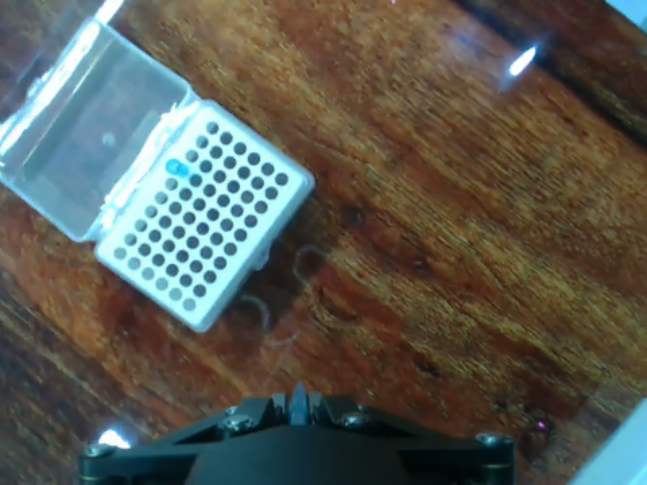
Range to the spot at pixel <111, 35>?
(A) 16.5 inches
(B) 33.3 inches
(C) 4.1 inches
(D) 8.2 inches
A
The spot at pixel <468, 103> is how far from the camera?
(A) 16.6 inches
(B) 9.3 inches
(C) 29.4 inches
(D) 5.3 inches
A
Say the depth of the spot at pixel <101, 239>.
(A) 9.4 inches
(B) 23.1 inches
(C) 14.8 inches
C
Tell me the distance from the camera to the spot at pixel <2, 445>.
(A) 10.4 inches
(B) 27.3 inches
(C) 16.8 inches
C
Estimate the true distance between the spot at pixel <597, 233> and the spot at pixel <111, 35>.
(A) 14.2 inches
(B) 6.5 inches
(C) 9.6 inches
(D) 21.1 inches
A
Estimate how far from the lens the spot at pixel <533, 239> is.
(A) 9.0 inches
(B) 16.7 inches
B
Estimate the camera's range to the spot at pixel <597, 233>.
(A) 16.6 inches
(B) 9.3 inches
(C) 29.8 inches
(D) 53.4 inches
A
